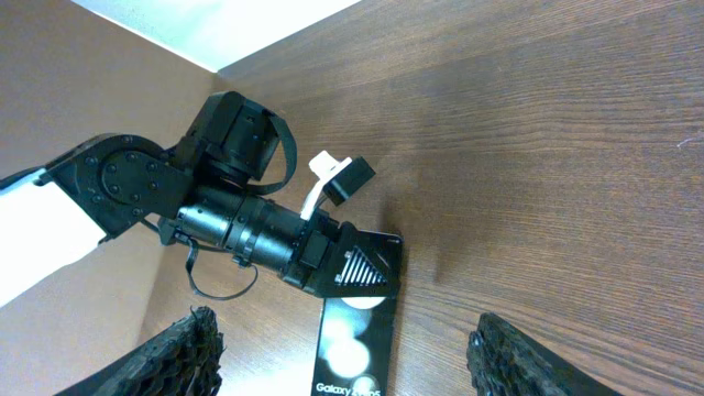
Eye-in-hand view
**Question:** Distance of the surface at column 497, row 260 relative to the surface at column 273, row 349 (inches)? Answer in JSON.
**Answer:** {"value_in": 12.5}

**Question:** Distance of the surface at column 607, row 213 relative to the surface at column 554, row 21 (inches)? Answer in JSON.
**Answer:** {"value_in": 7.1}

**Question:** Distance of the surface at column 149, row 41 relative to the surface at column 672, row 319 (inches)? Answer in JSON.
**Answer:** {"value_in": 39.1}

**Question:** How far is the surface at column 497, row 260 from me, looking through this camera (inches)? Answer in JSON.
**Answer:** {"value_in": 11.6}

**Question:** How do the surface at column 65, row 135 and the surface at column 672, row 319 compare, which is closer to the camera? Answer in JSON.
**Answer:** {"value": "surface at column 672, row 319"}

